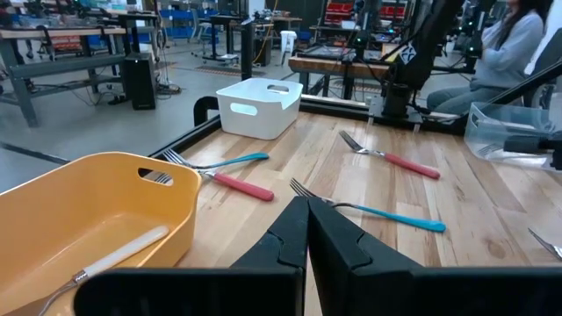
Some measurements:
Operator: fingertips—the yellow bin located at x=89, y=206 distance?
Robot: about 29.8cm
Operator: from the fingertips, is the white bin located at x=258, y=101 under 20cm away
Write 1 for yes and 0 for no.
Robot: 0
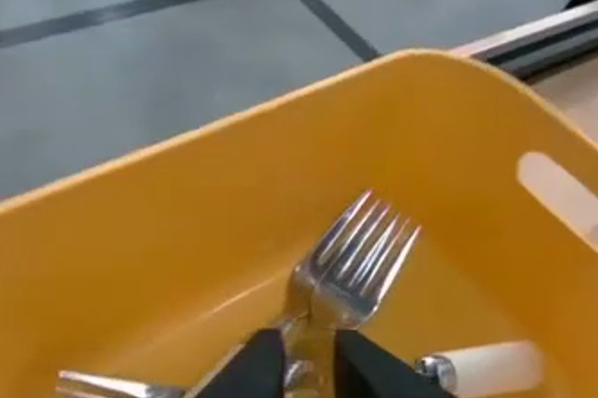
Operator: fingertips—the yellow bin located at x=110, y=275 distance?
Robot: about 8.5cm
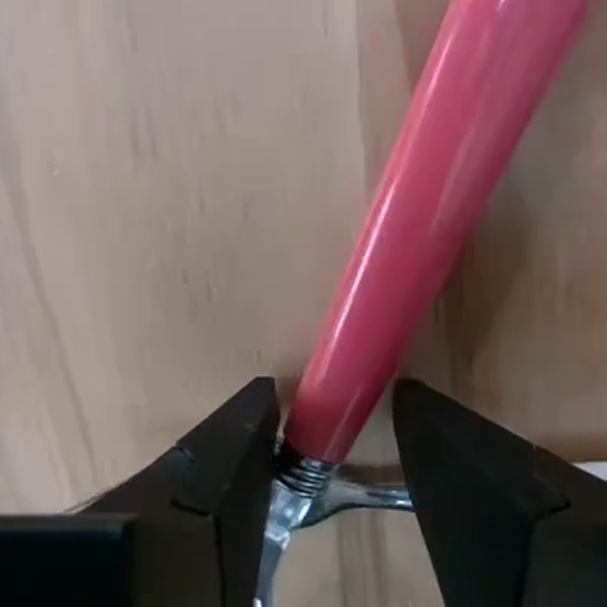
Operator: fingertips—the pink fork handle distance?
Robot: about 7.0cm
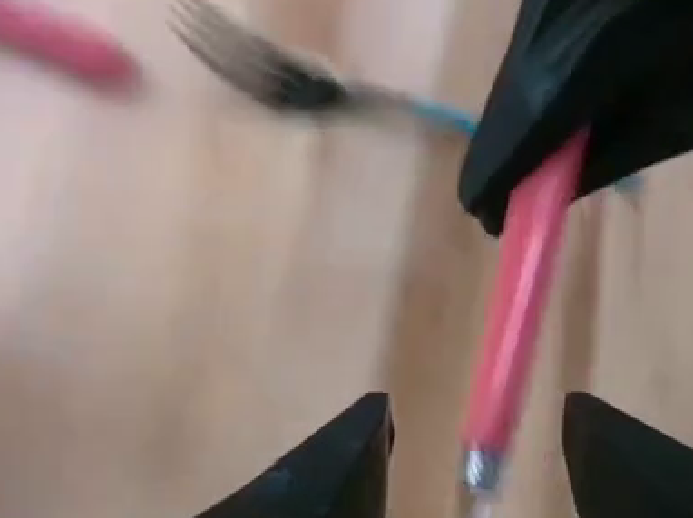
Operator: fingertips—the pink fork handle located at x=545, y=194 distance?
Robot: about 6.1cm
